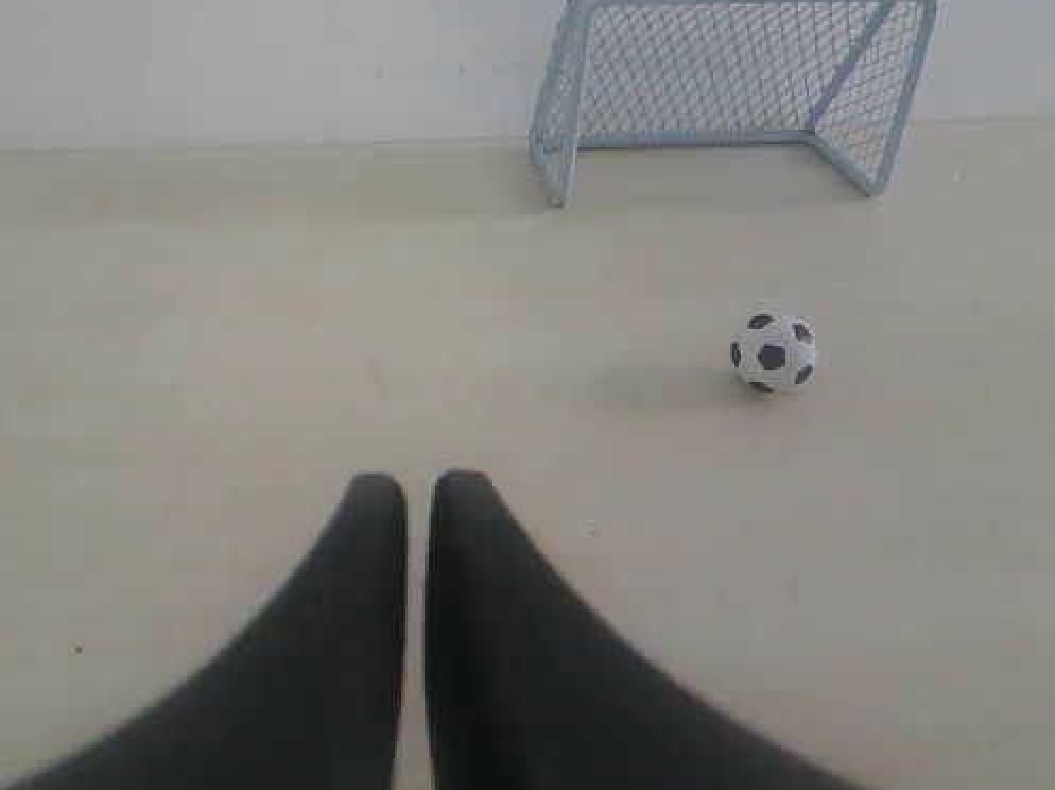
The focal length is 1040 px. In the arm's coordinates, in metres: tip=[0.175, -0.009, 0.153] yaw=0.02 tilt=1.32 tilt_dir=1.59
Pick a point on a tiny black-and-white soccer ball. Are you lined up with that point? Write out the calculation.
Tiny black-and-white soccer ball: pixel (773, 351)
Spot straight below the gripper: below the picture
Offset right in the picture: about 0.152 m
Offset up in the picture: about 0.278 m
Picture right, in the arm's axes = (cos(yaw), sin(yaw)) = (cos(0.02), sin(0.02)) = (1.000, 0.020)
Picture up, in the arm's axes = (-sin(yaw), cos(yaw)) = (-0.020, 1.000)
Move = offset right * picture right + offset up * picture up = 0.152 * (1.000, 0.020) + 0.278 * (-0.020, 1.000) = (0.146, 0.281) m
Goal = tip + move = (0.175, -0.009) + (0.146, 0.281) = (0.321, 0.272) m
Length of the move = sqrt(0.146^2 + 0.281^2) = 0.317 m
Lined up (within 0.02 m)? 0.317 >= 0.02, so no
